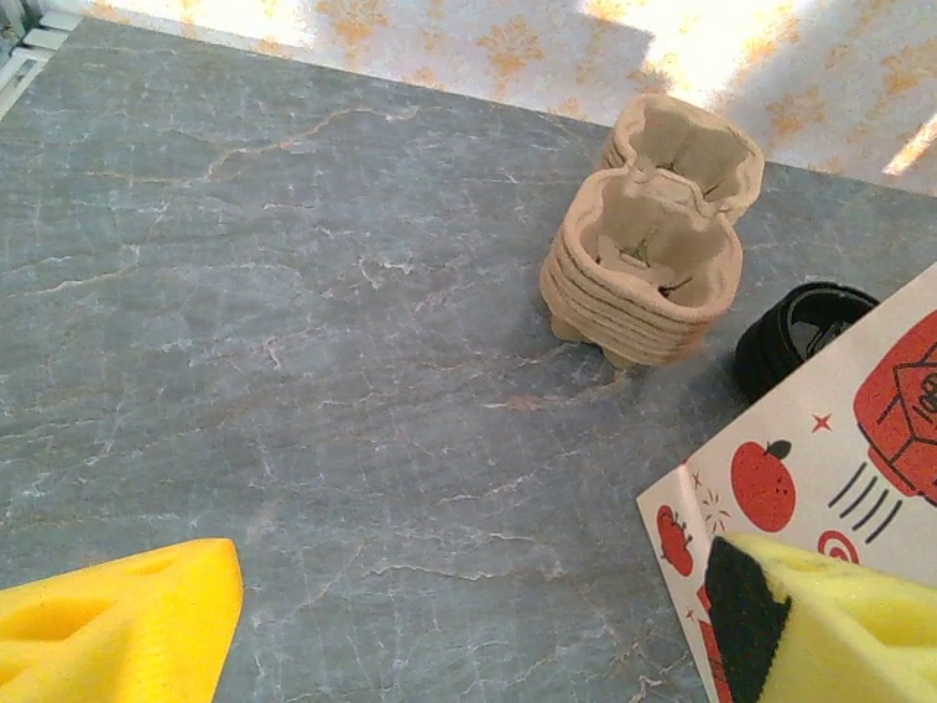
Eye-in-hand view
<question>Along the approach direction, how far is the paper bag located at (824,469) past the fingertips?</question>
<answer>Around 9.8 cm</answer>
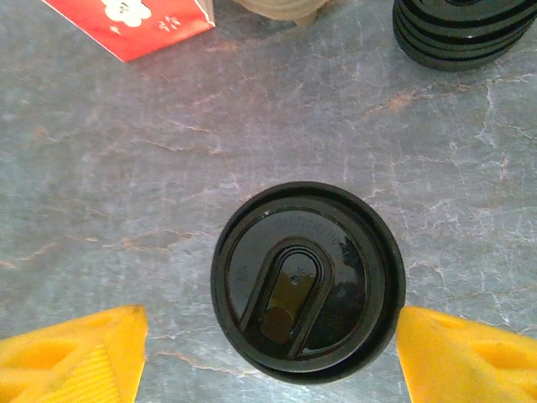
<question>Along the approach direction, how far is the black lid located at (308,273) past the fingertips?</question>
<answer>Around 3.9 cm</answer>
